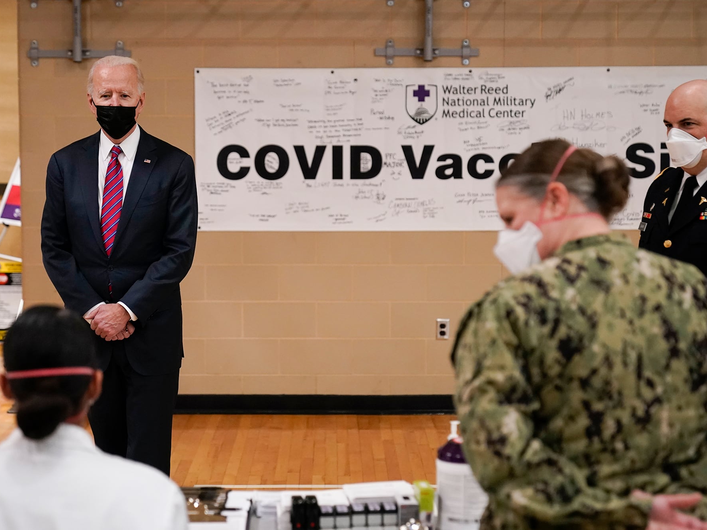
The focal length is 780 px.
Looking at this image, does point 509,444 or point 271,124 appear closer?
point 509,444

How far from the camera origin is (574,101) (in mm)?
4683

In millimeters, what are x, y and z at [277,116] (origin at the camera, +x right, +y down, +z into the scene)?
(-455, -892, 4676)

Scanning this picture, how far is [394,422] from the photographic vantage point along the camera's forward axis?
462cm

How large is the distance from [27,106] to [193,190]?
2.51 meters

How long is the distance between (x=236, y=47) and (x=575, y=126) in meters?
2.09

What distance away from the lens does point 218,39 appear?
465 cm

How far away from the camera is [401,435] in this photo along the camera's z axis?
4.34 m

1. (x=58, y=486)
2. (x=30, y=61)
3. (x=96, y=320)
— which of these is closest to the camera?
(x=58, y=486)

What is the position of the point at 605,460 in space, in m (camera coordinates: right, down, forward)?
(0.40, 0.31, 1.22)

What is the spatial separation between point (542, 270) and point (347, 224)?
3.53m

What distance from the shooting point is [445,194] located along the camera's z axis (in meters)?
4.71

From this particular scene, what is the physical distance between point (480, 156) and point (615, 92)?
0.90m

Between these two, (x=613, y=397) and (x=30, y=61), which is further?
(x=30, y=61)

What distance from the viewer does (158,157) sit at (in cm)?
261

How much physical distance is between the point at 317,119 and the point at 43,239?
2371 mm

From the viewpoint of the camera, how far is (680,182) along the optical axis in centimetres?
261

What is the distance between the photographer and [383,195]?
4711mm

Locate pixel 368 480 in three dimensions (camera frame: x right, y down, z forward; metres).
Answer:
(0.07, 0.99, 3.60)

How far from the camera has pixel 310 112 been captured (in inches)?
184

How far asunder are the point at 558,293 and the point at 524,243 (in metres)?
0.17

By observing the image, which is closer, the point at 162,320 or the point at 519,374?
the point at 519,374

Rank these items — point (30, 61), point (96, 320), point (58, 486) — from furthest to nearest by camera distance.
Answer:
point (30, 61) → point (96, 320) → point (58, 486)
